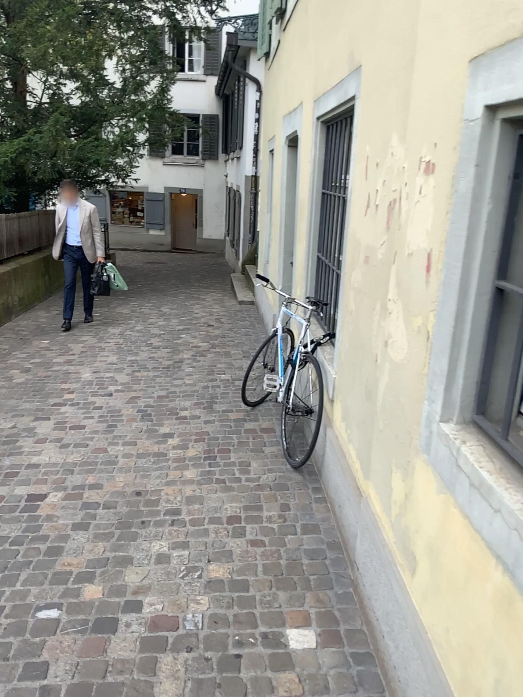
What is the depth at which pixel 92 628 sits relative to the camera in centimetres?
210

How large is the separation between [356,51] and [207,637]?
2.51 metres

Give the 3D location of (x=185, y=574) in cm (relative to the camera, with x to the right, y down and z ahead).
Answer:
(-31, 98, 242)

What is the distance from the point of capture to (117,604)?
224 centimetres

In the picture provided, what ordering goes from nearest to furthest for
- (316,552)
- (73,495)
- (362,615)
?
1. (362,615)
2. (316,552)
3. (73,495)

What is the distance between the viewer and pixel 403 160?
1.85 meters

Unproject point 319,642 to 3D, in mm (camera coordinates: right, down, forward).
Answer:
(207, 1073, 2059)

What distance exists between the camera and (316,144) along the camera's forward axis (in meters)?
4.05

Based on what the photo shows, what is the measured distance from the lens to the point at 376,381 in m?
2.20

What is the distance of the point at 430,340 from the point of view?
5.14ft

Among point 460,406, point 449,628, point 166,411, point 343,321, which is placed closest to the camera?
point 449,628

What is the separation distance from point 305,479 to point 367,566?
1196mm

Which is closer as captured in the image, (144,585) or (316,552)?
(144,585)

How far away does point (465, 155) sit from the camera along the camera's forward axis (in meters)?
1.43

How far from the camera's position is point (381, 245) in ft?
6.97

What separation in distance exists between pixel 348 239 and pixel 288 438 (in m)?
1.40

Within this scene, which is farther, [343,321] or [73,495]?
[73,495]

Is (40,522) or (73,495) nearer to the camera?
(40,522)

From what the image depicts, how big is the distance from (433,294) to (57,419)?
3298 mm

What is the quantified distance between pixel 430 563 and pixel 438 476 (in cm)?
24

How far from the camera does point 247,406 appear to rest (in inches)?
174

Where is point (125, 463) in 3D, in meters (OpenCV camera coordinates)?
(-0.80, 0.73, 3.44)

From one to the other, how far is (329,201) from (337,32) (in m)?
1.03
